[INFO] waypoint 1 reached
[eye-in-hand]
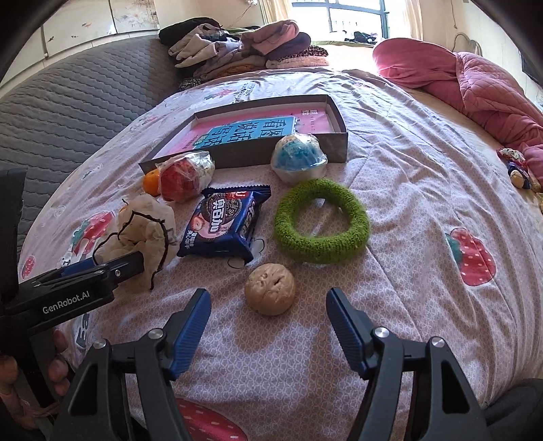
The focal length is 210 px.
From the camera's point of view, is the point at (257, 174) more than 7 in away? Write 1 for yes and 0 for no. 1
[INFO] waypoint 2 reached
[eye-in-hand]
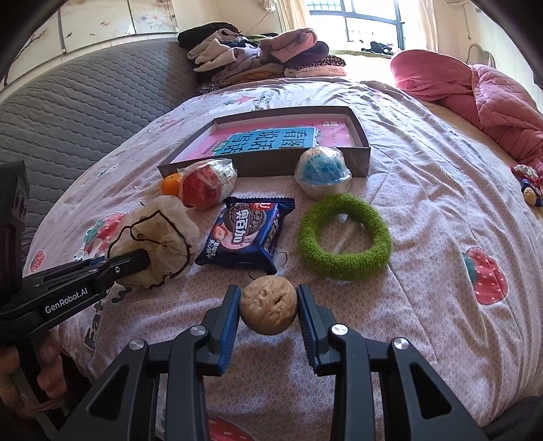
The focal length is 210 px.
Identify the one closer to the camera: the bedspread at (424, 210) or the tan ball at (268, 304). the tan ball
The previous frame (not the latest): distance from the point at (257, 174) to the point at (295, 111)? 9.2 in
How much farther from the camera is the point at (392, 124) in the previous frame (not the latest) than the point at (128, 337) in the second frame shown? 5.3 in
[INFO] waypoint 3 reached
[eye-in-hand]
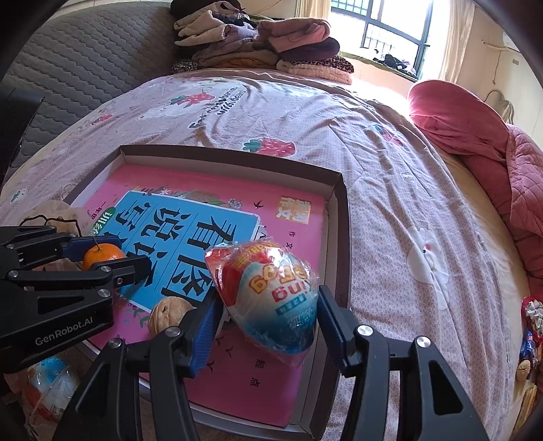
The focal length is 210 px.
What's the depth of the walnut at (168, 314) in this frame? 4.1 in
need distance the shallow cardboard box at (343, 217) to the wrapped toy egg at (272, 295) 4.3 in
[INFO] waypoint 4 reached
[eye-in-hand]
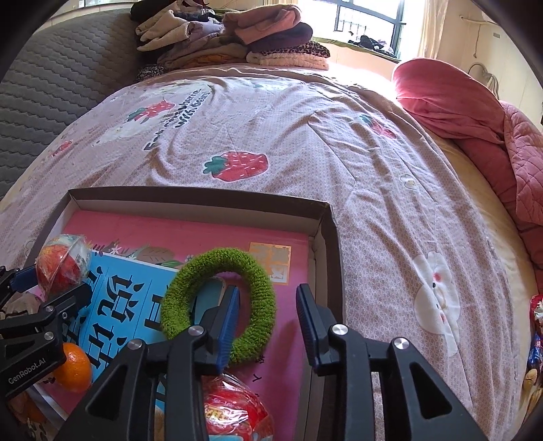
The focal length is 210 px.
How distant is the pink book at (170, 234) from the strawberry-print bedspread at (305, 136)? 8.6 in
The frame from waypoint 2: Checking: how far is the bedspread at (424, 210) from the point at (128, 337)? 11.8 in
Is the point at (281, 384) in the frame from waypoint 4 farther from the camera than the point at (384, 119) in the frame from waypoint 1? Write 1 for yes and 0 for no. 0
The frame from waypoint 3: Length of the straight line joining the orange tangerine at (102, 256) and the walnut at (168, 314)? 2.7 in
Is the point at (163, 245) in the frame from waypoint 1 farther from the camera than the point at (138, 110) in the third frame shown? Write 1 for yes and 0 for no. 0
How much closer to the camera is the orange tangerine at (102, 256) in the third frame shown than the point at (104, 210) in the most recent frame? 2.6 in
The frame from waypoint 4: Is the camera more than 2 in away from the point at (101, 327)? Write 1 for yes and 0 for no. 1
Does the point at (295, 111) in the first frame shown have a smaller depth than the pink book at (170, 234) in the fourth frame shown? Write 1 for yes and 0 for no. 0
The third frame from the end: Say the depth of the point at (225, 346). 2.8 in
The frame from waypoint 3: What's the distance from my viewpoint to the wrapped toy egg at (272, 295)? 3.7 in
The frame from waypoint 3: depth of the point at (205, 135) 11.2 in
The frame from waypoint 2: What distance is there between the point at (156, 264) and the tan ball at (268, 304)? 4.3 in
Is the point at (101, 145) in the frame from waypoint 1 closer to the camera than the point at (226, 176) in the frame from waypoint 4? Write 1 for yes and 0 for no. 0
